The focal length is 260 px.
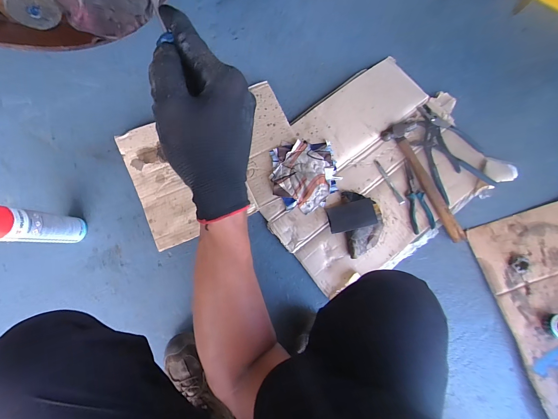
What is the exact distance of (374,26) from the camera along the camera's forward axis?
2.559ft

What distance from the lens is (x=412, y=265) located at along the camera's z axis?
688mm

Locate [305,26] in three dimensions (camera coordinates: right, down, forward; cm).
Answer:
(8.0, -55.7, 78.4)

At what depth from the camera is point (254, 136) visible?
27.28 inches

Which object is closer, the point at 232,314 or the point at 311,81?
the point at 232,314

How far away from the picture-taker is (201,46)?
21.3cm

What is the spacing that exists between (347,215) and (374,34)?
0.56 meters

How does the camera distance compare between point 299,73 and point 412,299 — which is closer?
point 412,299

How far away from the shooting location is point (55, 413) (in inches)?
9.74

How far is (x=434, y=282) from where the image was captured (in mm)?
688

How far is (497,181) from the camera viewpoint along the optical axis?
2.530 feet

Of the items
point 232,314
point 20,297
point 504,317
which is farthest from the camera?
point 504,317

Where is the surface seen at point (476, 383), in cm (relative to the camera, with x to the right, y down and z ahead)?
(49.1, 43.0, 63.6)

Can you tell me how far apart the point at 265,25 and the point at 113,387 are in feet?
3.02

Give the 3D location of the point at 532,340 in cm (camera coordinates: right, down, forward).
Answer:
(68.3, 35.2, 69.2)

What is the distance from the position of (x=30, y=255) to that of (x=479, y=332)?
1.16 m

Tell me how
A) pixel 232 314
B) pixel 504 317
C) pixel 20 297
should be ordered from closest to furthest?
1. pixel 232 314
2. pixel 20 297
3. pixel 504 317

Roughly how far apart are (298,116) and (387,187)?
0.31 m

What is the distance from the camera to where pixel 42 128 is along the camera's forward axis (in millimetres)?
740

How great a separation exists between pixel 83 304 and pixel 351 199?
2.369 ft

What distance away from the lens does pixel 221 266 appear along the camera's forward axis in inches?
10.02

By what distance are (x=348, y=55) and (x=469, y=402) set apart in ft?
3.22

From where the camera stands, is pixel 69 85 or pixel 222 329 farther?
pixel 69 85
